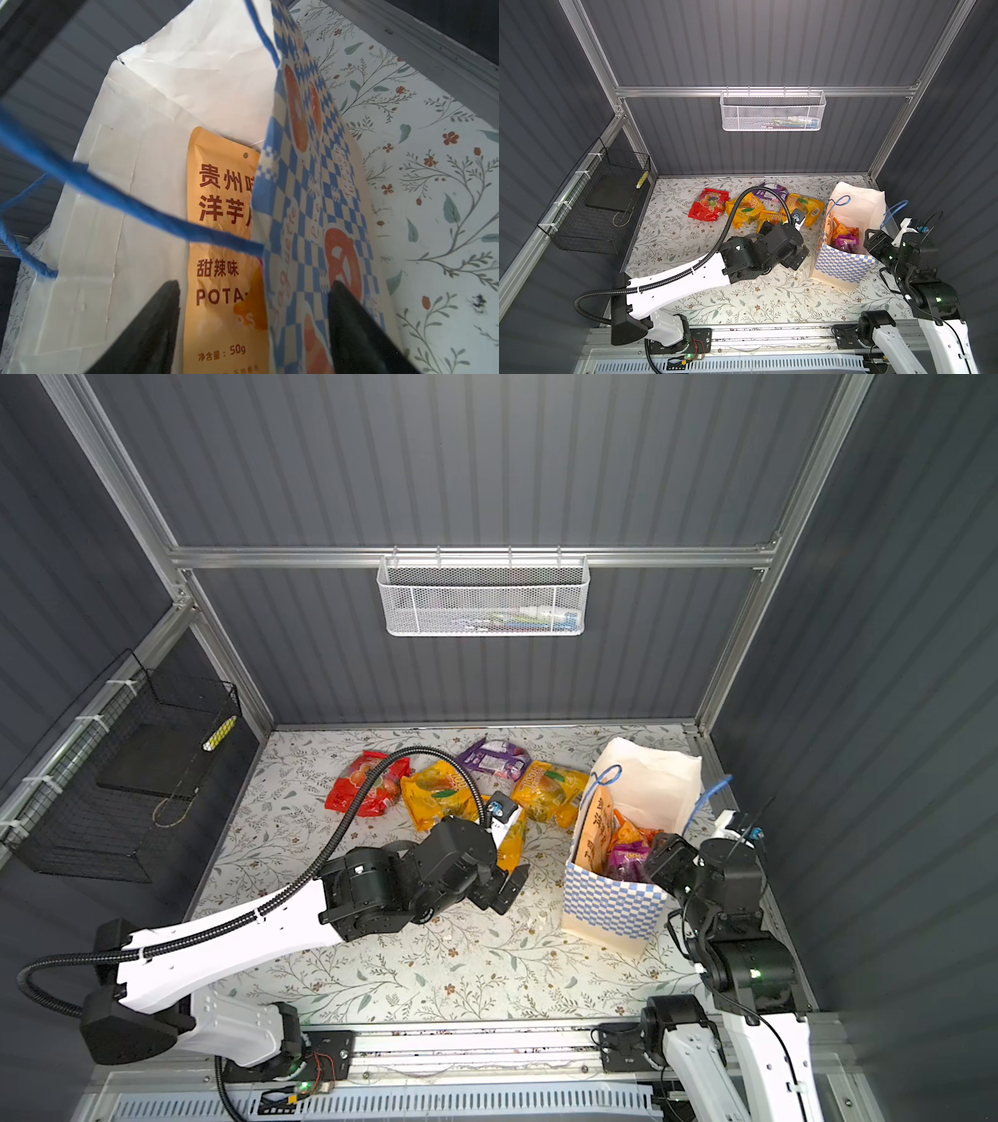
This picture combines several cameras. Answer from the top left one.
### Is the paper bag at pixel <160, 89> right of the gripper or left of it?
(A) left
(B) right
(A) left

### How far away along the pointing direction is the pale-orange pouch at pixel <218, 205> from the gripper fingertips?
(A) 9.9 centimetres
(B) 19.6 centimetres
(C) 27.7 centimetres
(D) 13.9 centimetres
(D) 13.9 centimetres

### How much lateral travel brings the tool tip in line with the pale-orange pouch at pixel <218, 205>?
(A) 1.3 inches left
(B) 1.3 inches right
(A) 1.3 inches left

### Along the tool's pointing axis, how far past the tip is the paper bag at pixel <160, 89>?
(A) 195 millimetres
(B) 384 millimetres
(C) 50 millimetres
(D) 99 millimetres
(A) 195 millimetres

